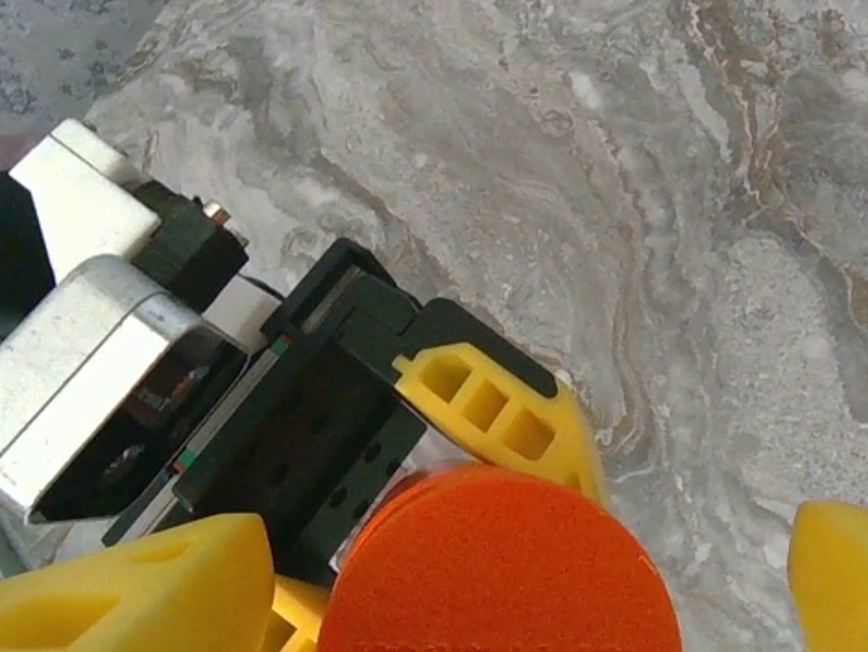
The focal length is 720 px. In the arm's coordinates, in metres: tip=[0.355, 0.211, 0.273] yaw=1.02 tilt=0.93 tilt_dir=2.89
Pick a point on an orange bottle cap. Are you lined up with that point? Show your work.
Orange bottle cap: pixel (492, 590)
Spot straight below the gripper: (542, 543)
Offset right in the image ≈ -0.006 m
Offset up in the image ≈ -0.005 m
Image right, in the arm's axes = (cos(yaw), sin(yaw)) = (cos(1.02), sin(1.02)) = (0.523, 0.852)
Image up, in the arm's axes = (-sin(yaw), cos(yaw)) = (-0.852, 0.523)
Move = offset right × image right + offset up × image up = -0.006 × (0.523, 0.852) + (-0.005) × (-0.852, 0.523) = (0.001, -0.008) m
Target = tip + move = (0.355, 0.211) + (0.001, -0.008) = (0.356, 0.203) m
Length of the move = √(0.001² + (-0.008)²) = 0.008 m
Lined up (within 0.02 m)? 0.008 < 0.02, so yes
